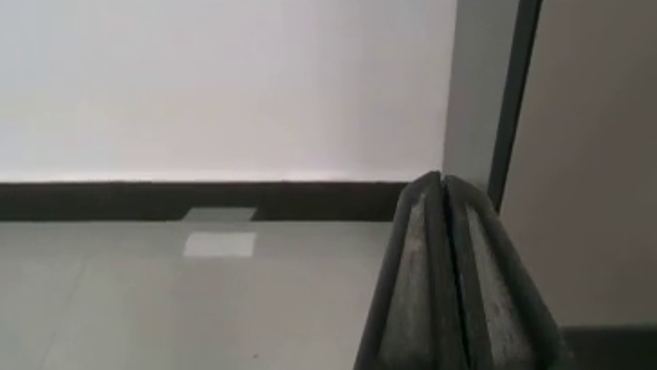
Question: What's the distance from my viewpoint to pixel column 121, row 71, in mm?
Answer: 731 millimetres, roughly.

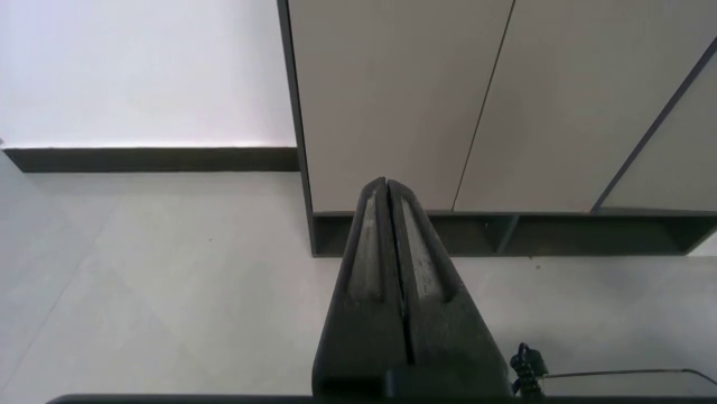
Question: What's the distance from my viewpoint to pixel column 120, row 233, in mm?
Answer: 848 millimetres, roughly.

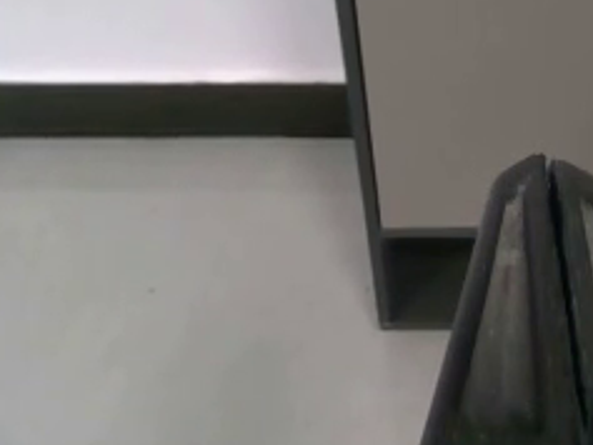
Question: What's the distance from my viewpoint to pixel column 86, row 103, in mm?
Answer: 1029 millimetres, roughly.

